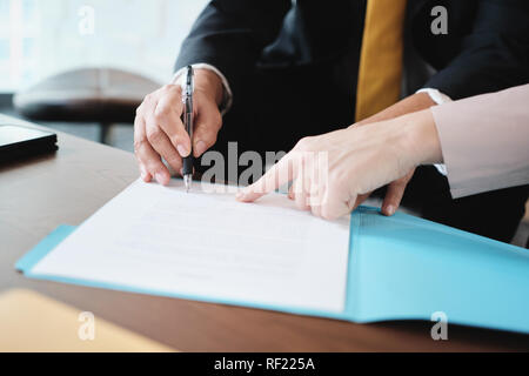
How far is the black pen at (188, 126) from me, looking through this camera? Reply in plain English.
The black pen at (188, 126) lies at roughly 20.9 in from the camera.
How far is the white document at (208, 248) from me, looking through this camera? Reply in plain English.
The white document at (208, 248) lies at roughly 16.5 in from the camera.
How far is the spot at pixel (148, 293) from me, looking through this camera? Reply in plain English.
The spot at pixel (148, 293) lies at roughly 15.0 in from the camera.
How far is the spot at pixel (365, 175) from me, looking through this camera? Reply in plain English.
The spot at pixel (365, 175) lies at roughly 18.5 in from the camera.
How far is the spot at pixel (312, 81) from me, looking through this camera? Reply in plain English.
The spot at pixel (312, 81) lies at roughly 30.9 in from the camera.
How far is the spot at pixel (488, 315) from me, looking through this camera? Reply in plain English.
The spot at pixel (488, 315) lies at roughly 14.6 in from the camera.
